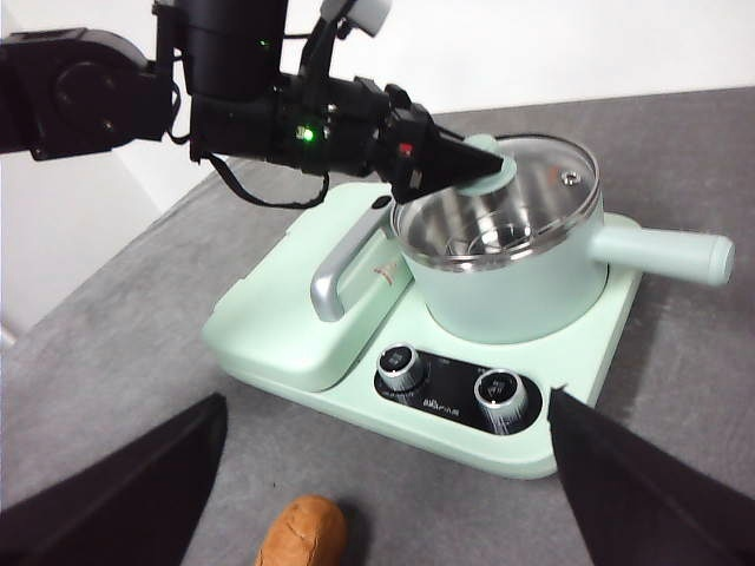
Suppose the lid at pixel (520, 177) gets bumped leftward in the photo. Does that move it toward the centre?
=> yes
Suppose the robot is aiming for the potato at pixel (301, 532) but is positioned above the lid at pixel (520, 177) by mistake. To fix this, should it move left or right?
=> left
